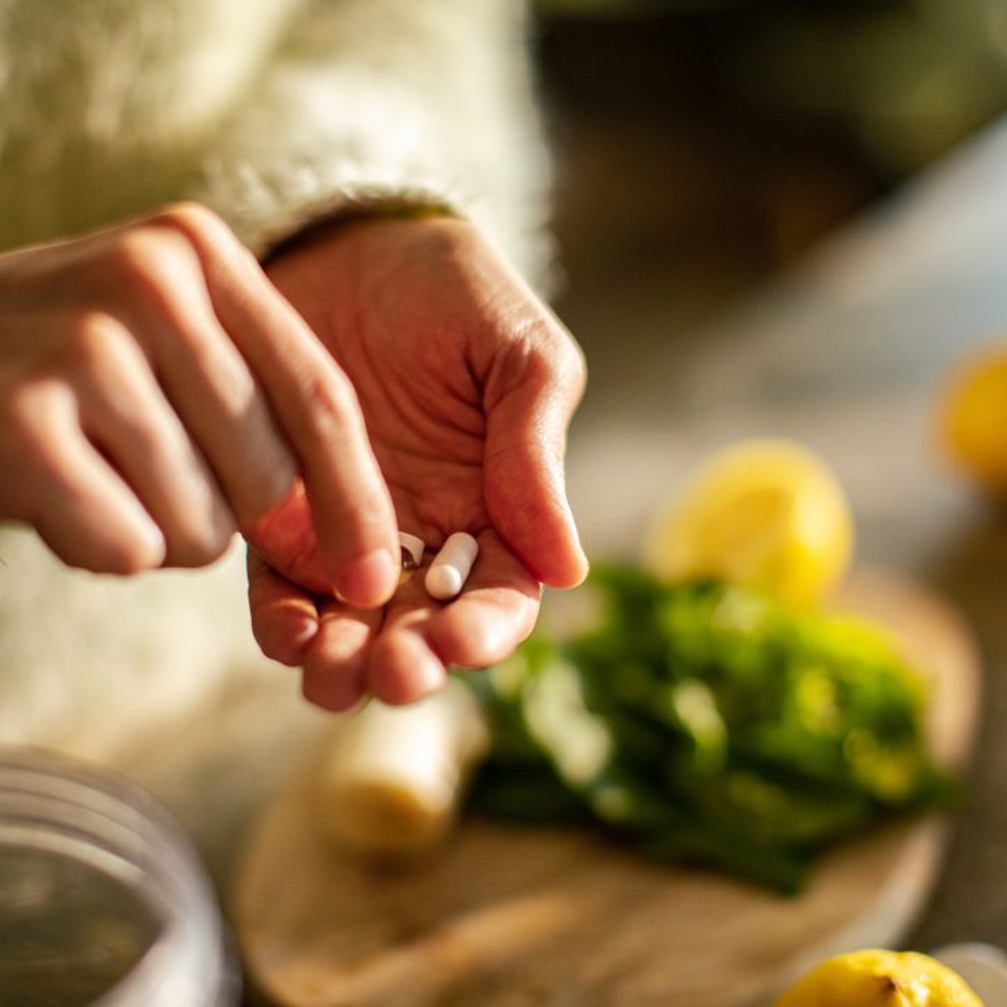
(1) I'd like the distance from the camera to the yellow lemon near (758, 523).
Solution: 69.6 centimeters
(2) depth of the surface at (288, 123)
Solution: 61.3 centimeters
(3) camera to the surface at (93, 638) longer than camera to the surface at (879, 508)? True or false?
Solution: false
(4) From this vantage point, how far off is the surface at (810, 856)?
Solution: 59.4 centimeters
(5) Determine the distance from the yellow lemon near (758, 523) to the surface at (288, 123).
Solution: 21.3 centimeters
